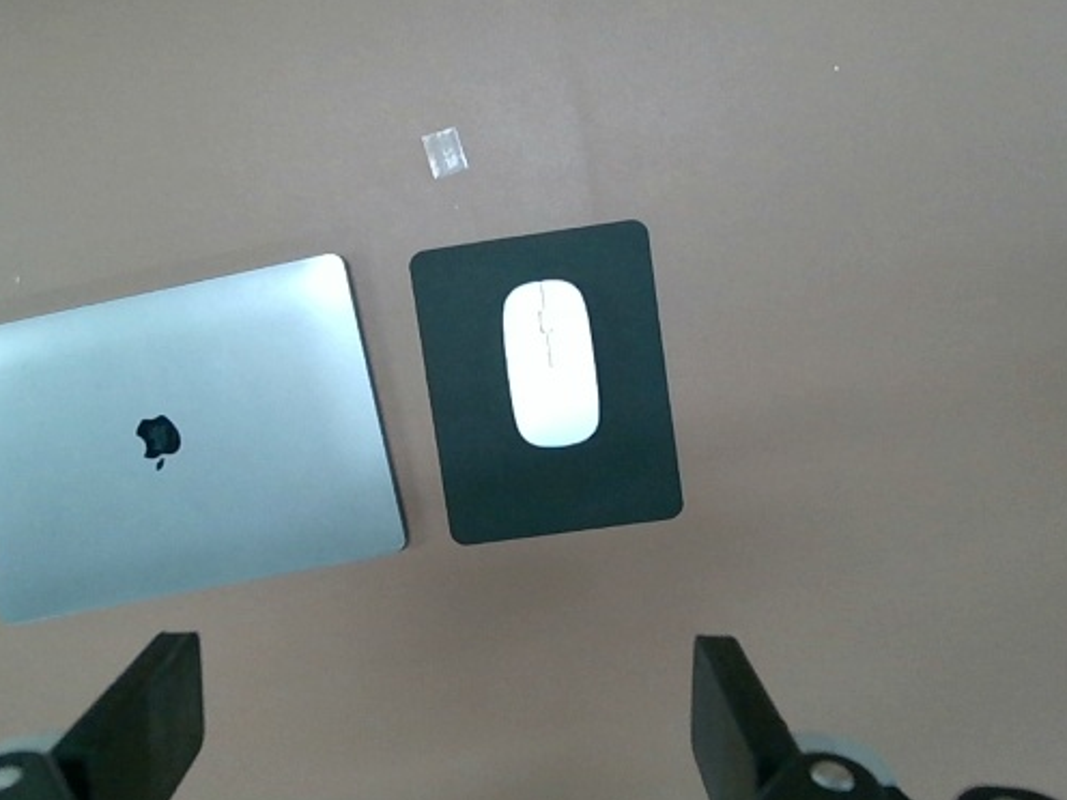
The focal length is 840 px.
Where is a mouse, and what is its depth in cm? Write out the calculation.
Pixel: (549, 351)
Edge pixels: (540, 280), (560, 447)
Span in the image = sqrt((560 - 540)**2 + (447 - 280)**2) = 168 px
True span ~ 11.5 cm
Depth = focal length * true span / span in the image = 840 * 11.5 / 168 = 57.5 cm
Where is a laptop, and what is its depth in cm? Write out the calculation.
Pixel: (177, 439)
Edge pixels: (136, 297), (198, 587)
Span in the image = sqrt((198 - 136)**2 + (587 - 297)**2) = 297 px
True span ~ 20.8 cm
Depth = focal length * true span / span in the image = 840 * 20.8 / 297 = 58.8 cm
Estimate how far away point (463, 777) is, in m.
0.60
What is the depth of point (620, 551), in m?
0.58
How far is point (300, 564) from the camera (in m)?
0.58
